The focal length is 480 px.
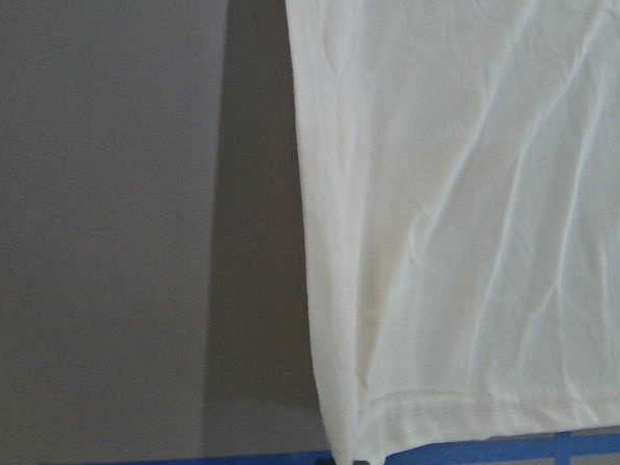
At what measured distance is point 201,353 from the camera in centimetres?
19.2

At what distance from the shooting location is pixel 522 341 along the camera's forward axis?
23.5 centimetres

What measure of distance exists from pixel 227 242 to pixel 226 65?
73mm

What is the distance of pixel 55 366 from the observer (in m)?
0.177

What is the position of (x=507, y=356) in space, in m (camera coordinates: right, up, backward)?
(0.095, -0.060, -0.232)

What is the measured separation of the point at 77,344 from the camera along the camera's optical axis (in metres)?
0.179

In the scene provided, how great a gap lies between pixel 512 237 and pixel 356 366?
9.9 centimetres

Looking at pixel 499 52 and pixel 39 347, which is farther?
pixel 499 52

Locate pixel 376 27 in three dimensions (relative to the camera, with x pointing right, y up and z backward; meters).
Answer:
(0.029, 0.091, -0.212)

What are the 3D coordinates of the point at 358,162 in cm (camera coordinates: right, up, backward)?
(2.1, 3.0, -20.8)

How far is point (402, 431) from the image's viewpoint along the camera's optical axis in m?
0.211

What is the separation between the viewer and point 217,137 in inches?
7.73

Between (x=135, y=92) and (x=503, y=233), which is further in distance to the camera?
(x=503, y=233)

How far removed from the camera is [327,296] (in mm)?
165

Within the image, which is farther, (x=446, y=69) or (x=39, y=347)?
(x=446, y=69)

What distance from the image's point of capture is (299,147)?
0.603ft

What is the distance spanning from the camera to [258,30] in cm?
20.2

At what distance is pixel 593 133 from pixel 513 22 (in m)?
0.072

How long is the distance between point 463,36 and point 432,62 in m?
0.021

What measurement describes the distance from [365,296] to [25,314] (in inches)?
5.20

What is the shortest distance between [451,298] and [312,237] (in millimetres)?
88
